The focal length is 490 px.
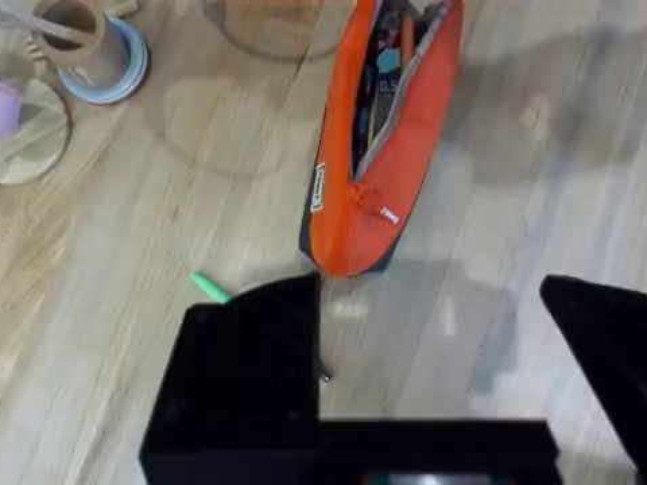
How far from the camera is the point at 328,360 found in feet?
1.332

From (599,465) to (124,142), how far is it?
0.479 meters

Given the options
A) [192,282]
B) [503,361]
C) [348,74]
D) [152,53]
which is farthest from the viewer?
[152,53]

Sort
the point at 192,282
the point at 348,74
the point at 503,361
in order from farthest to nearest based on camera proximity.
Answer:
the point at 192,282, the point at 503,361, the point at 348,74

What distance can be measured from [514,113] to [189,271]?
311mm

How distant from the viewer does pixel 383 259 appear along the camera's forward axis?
0.402 metres

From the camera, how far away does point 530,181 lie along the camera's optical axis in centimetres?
41.4

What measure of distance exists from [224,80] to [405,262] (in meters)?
0.230

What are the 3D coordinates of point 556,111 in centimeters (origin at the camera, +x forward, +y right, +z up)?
(42.1, 19.8, 11.2)

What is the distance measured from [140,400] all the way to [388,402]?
0.208 m

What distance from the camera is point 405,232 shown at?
41.6 centimetres

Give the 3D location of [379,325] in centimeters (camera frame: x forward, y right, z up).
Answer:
(40.7, 4.6, -6.9)

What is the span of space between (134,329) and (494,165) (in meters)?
0.339

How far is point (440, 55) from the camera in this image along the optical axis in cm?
35.4

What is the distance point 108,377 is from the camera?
418mm

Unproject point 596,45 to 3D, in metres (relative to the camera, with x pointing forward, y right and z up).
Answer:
(0.426, 0.235, 0.170)

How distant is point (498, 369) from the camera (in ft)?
1.298

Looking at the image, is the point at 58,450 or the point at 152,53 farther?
the point at 152,53

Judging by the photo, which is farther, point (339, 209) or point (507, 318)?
point (507, 318)

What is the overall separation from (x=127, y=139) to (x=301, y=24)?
0.189m

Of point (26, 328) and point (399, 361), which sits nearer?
point (399, 361)

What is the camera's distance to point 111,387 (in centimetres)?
41.6

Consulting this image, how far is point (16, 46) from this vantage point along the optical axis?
0.466 m
